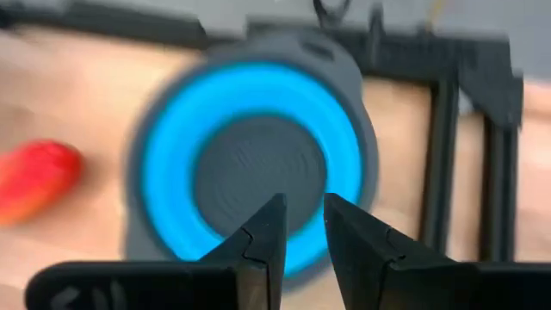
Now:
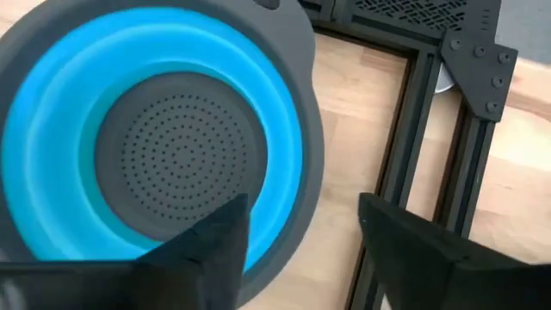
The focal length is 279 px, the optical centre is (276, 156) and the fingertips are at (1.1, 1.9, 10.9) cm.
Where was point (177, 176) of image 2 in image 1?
[254, 193]
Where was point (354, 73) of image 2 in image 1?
[389, 103]
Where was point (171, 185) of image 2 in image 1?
[249, 200]
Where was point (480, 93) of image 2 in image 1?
[499, 107]
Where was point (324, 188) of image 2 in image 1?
[379, 198]
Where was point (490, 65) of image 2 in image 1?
[502, 83]
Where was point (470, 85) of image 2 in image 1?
[488, 101]
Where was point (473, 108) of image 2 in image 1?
[494, 120]
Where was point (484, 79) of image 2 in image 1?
[499, 95]
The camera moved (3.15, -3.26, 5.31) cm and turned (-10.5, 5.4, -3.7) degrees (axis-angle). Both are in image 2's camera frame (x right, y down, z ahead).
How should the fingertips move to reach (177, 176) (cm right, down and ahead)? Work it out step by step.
In image 1: (254, 193)
Lens distortion: small
Without the rotation = (254, 193) rotated by (10.5, -5.4, 3.7) degrees = (227, 139)
Disparity in x = 227 - 177 = 50 px
Pixels from centre = 227 - 276 = -49 px
Depth = (focal length * move right - pixels from centre * move ahead) / disparity = (279 * 3.15 - (-49) * 5.31) / 50 = (878.85 - (-260.19)) / 50 = 1139.04 / 50 = 22.8 cm
Right of the camera = (x - centre x) * depth / focal length = (177 - 276) * 22.8 / 279 = -8.1 cm
Down from the camera = (y - centre y) * depth / focal length = (176 - 156) * 22.8 / 279 = 1.6 cm
From the fingertips = (right, down, depth) - fingertips = (-8.1, 1.6, 22.8) - (1.1, 1.9, 10.9) = (-9.2, -0.3, 11.9) cm
Between the fingers? no
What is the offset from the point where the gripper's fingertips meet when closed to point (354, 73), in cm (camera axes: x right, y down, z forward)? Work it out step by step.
In image 1: (389, 103)
Lens distortion: small
Without the rotation = (389, 103) rotated by (10.5, -5.4, 3.7) degrees = (369, 57)
Disparity in y = 57 - 73 = -16 px
Pixels from centre = 57 - 156 = -99 px
Depth = (focal length * move down - pixels from centre * move ahead) / disparity = (279 * (-3.26) - (-99) * 5.31) / (-16) = (-909.54 - (-525.69)) / (-16) = -383.85 / (-16) = 24.0 cm
Right of the camera = (x - centre x) * depth / focal length = (354 - 276) * 24.0 / 279 = 6.7 cm
Down from the camera = (y - centre y) * depth / focal length = (73 - 156) * 24.0 / 279 = -7.1 cm
From the fingertips = (right, down, depth) - fingertips = (6.7, -7.1, 24.0) - (1.1, 1.9, 10.9) = (5.6, -9.0, 13.1) cm
Between the fingers? no
